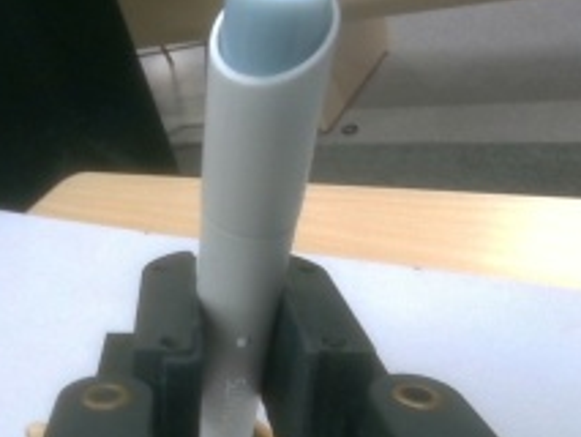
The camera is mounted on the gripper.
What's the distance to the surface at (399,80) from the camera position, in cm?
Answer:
206.2
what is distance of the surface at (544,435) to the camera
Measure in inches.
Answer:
9.9
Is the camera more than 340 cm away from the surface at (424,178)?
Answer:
No
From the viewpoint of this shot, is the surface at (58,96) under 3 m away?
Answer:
Yes
